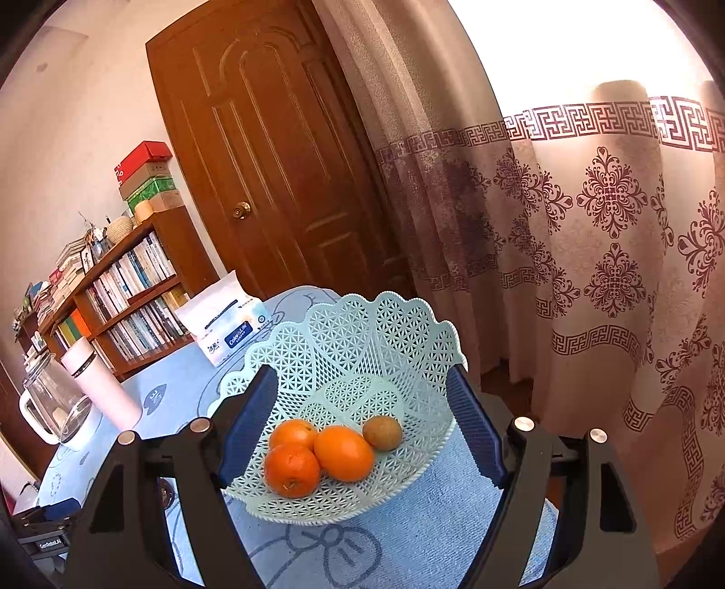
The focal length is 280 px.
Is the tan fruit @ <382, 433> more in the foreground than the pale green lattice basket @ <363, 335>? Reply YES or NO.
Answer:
YES.
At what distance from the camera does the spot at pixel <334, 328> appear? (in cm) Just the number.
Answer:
28.9
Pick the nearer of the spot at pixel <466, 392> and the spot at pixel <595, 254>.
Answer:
spot at pixel <466, 392>
